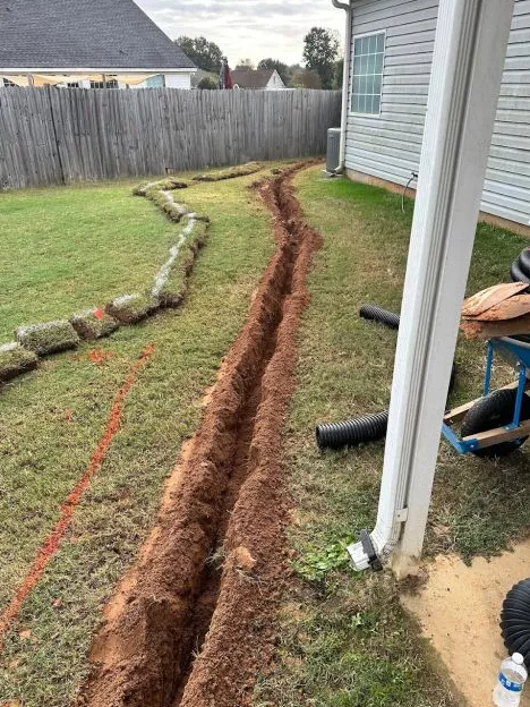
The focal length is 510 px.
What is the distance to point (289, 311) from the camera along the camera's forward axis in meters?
5.57

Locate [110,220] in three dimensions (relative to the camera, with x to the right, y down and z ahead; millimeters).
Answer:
(-2918, -2511, 9529)

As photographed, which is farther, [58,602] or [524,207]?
[524,207]

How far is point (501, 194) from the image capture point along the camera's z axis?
767cm

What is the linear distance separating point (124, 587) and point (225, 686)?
0.78m

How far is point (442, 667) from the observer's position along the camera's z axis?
2.21 m

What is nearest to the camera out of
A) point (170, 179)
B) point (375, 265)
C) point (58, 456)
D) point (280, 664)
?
point (280, 664)

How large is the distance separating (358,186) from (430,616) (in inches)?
427

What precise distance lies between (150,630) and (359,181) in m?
11.8

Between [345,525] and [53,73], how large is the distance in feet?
79.1

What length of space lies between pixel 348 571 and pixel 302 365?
220 centimetres

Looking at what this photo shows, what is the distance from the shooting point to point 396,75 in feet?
33.3

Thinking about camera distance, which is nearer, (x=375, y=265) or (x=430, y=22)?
(x=375, y=265)

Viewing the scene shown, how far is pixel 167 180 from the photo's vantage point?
12.8 m

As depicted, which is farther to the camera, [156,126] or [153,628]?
[156,126]

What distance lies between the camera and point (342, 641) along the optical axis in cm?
231

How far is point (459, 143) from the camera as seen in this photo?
1.78 metres

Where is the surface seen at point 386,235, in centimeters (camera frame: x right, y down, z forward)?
(192, -187, 804)

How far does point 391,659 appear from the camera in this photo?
7.31ft

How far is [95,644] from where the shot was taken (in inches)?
95.2

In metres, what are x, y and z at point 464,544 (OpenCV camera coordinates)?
(1.09, 1.04, 2.78)

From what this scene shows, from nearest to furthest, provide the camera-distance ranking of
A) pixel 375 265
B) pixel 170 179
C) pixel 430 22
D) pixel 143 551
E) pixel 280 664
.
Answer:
pixel 280 664 → pixel 143 551 → pixel 375 265 → pixel 430 22 → pixel 170 179

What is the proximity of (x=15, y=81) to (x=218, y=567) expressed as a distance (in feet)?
77.8
